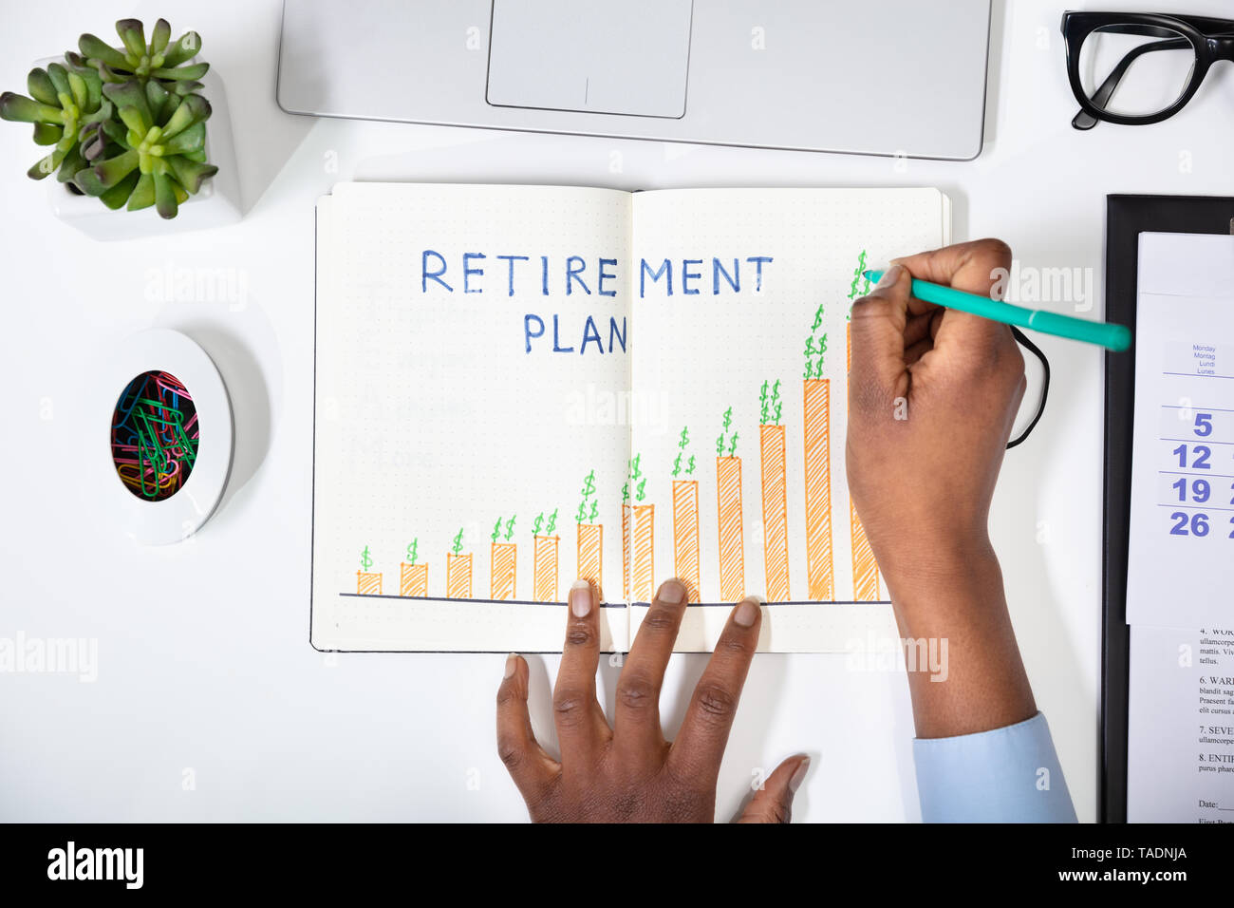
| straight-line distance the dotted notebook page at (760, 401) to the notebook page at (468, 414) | 13.5 centimeters. |
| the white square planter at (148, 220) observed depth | 44.1 centimeters. |
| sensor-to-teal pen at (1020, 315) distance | 40.8 centimeters. |
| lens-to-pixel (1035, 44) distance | 47.3 centimeters. |
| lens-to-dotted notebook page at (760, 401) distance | 46.3 centimeters. |
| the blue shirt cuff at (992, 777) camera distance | 42.5 centimeters. |
